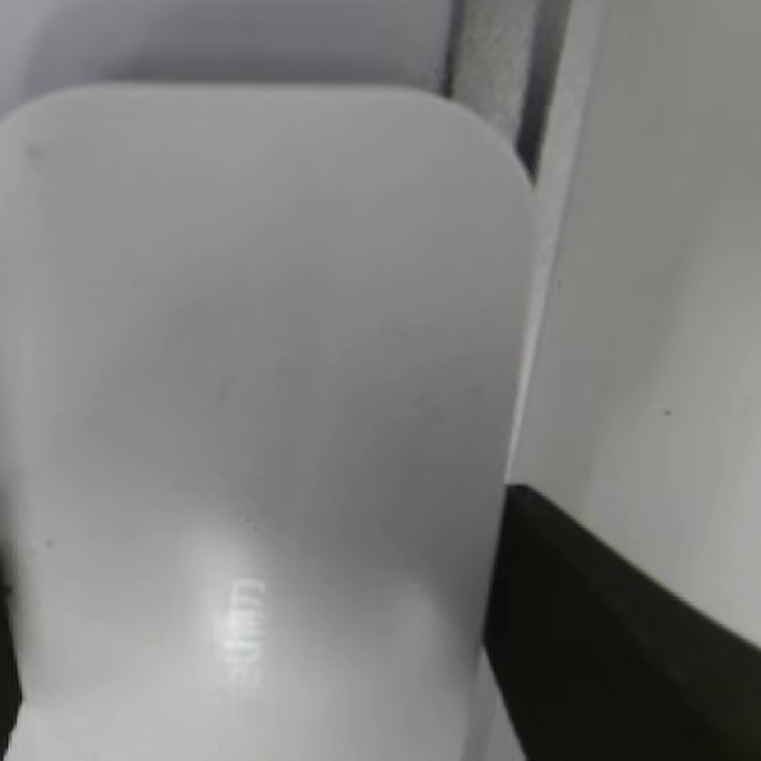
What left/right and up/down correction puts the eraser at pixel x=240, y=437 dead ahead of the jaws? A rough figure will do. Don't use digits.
left: three millimetres; up: twenty-seven millimetres
